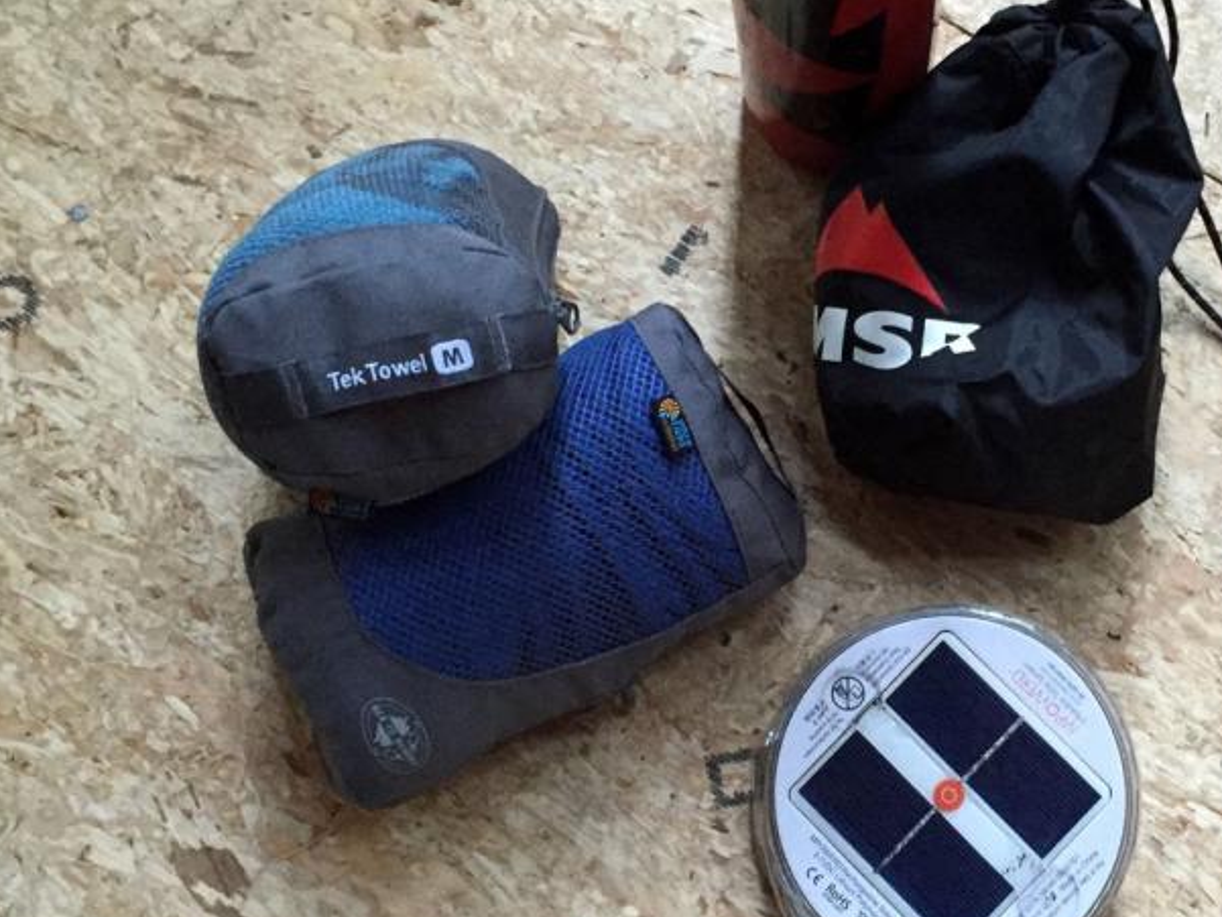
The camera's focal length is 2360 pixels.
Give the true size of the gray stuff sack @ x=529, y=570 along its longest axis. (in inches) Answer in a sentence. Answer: The longest visible dimension of the gray stuff sack @ x=529, y=570 is 7.2 inches.
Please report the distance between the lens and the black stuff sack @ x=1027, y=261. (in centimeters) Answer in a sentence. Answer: Along the camera's viewing axis, the black stuff sack @ x=1027, y=261 is 81.8 centimeters out.
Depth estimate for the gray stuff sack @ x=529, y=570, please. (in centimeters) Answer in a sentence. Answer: The camera sees the gray stuff sack @ x=529, y=570 at a depth of 80.0 centimeters.
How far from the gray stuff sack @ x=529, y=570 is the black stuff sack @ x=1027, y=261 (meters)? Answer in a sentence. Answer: From the black stuff sack @ x=1027, y=261 to the gray stuff sack @ x=529, y=570 it is 0.201 meters.
